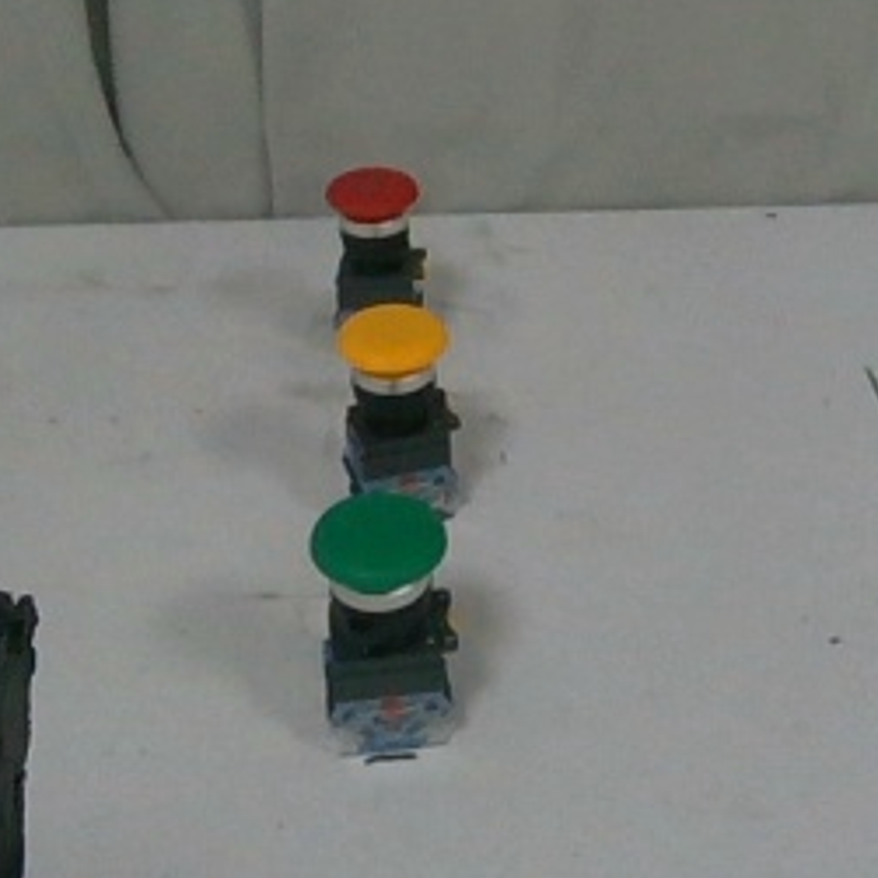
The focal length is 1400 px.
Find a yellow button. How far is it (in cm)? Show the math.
Position in the image: (386, 341)
Opposite edges: (341, 341), (445, 341)
Span in the image = 445 − 341 = 104 px
Physical span ≈ 3.5 cm
Depth = focal length × physical span / span in the image = 1400 × 3.5 / 104 = 47.1 cm
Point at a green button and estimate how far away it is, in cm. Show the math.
Position in the image: (379, 540)
Opposite edges: (313, 543), (445, 543)
Span in the image = 445 − 313 = 132 px
Physical span ≈ 3.9 cm
Depth = focal length × physical span / span in the image = 1400 × 3.9 / 132 = 41.4 cm
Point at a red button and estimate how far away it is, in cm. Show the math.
Position in the image: (365, 197)
Opposite edges: (327, 195), (418, 195)
Span in the image = 418 − 327 = 91 px
Physical span ≈ 3.7 cm
Depth = focal length × physical span / span in the image = 1400 × 3.7 / 91 = 56.9 cm
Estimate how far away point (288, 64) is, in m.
0.642
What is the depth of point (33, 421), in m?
0.570
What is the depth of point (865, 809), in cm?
39.9
